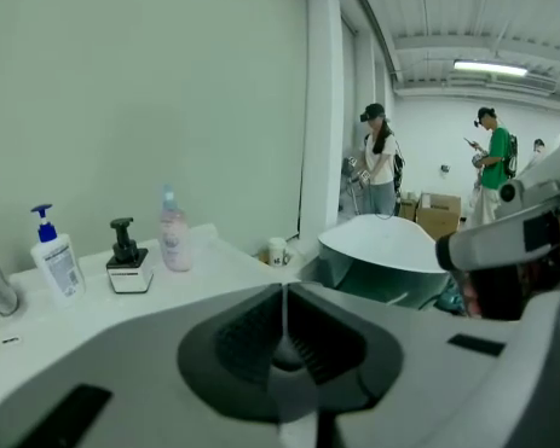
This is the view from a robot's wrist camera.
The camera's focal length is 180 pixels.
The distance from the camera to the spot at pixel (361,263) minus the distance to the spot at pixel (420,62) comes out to -105.1 cm.
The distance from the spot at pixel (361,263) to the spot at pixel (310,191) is 63.8 cm.
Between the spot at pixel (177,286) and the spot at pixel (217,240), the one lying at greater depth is the spot at pixel (217,240).
